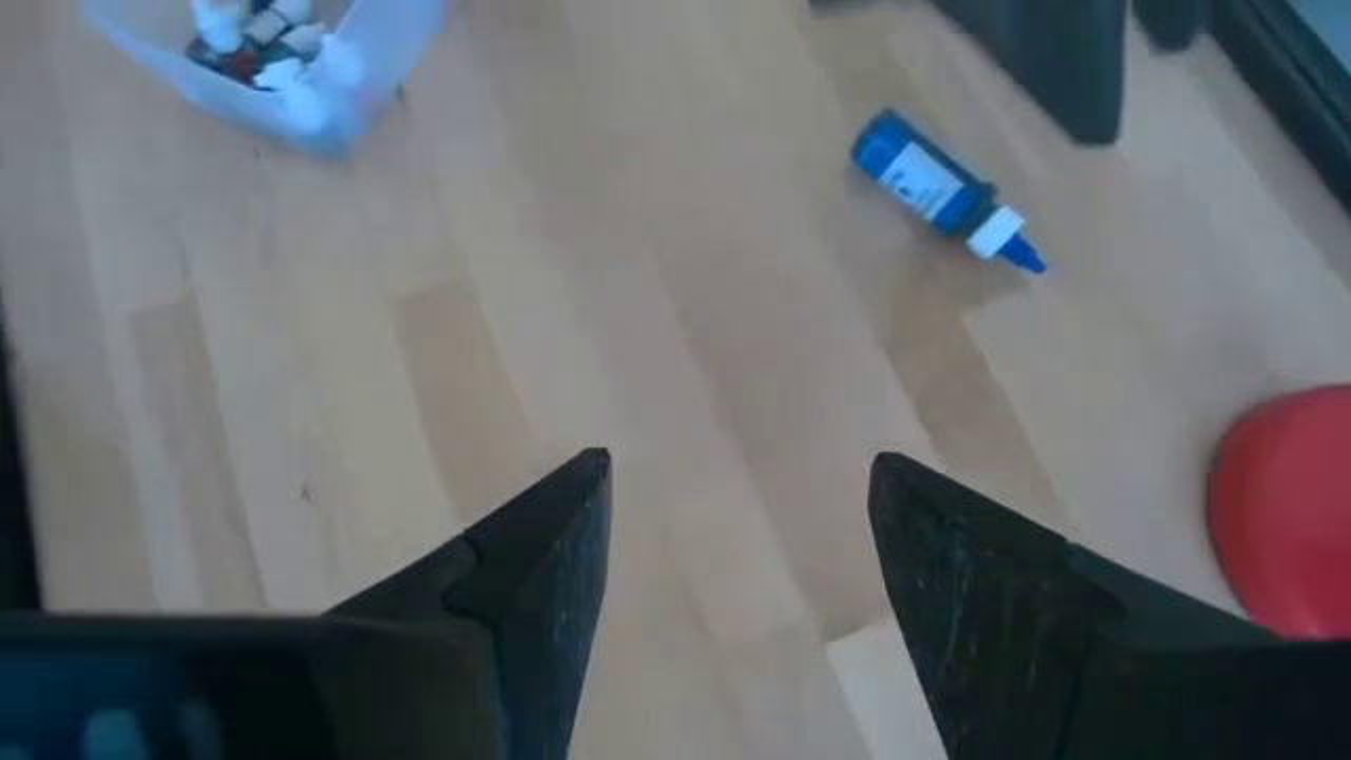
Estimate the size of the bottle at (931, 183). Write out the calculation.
True size ~ 12.1 cm
Edge pixels: (862, 131), (1046, 269)
Size in pixels = sqrt((1046 - 862)**2 + (269 - 131)**2) = 230 px
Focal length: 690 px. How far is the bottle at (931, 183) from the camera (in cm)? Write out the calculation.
Depth = focal length * true size / size in pixels = 690 * 12.1 / 230 = 36.3 cm
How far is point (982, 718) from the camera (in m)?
0.074
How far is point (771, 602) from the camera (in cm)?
32.4
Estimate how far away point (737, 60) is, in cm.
41.2
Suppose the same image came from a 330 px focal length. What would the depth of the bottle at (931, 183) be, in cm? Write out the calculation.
Depth = focal length * true size / size in pixels = 330 * 12.1 / 230 = 17.4 cm
